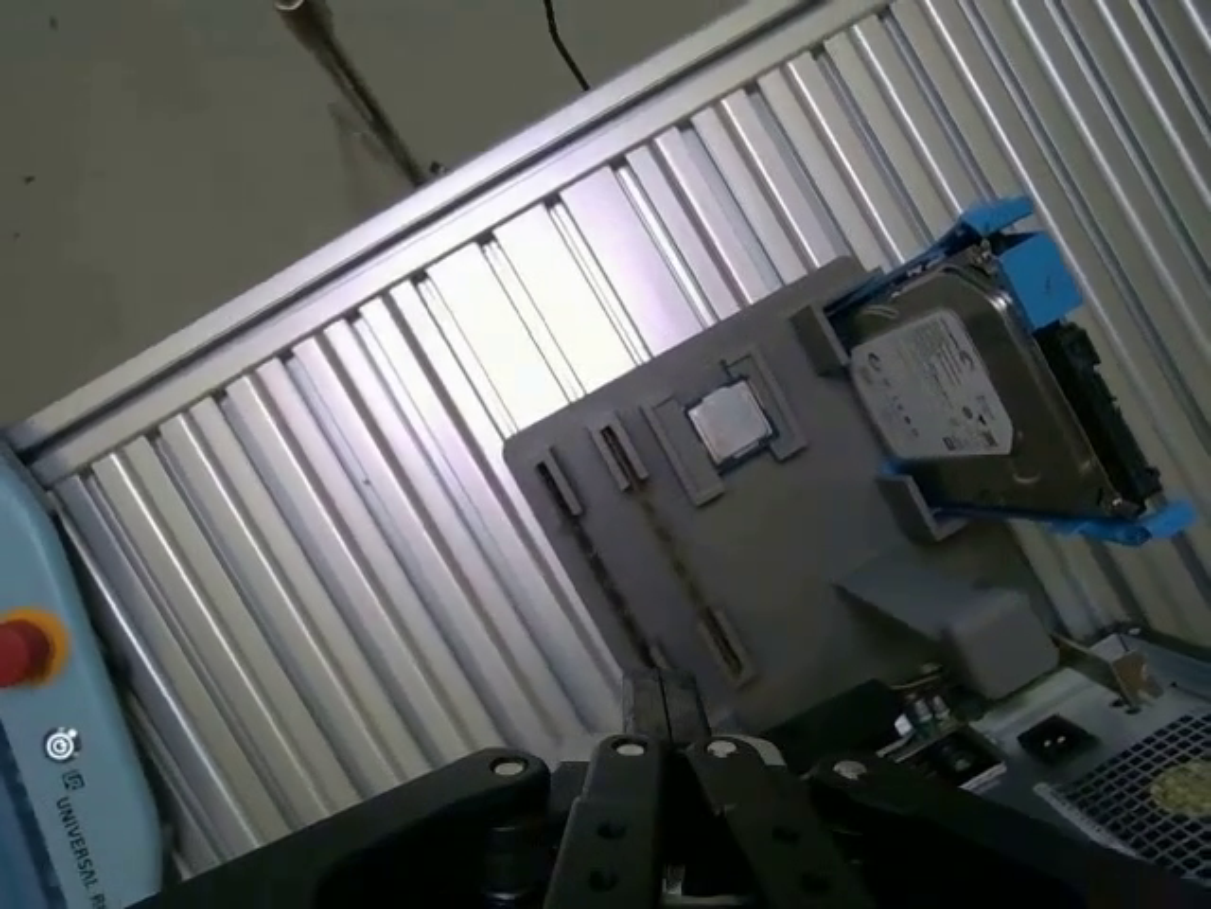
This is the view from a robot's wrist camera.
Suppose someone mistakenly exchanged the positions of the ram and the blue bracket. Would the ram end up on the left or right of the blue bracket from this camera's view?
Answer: right
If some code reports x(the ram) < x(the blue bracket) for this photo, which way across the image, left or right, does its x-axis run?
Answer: right
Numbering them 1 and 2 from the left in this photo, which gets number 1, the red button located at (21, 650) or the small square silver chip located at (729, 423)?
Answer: the red button
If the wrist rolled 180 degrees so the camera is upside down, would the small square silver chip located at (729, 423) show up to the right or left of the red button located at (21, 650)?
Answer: left
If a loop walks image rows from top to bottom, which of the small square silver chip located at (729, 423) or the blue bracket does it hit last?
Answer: the small square silver chip
